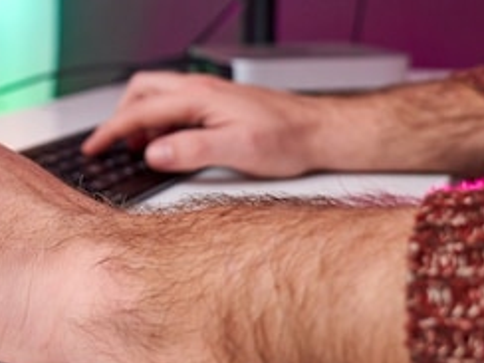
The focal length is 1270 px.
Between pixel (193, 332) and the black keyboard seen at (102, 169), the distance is 25.6 cm.
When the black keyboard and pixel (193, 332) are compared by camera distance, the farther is the black keyboard.
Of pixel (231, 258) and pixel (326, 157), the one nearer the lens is pixel (231, 258).
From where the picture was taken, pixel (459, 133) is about 85.4 cm away.
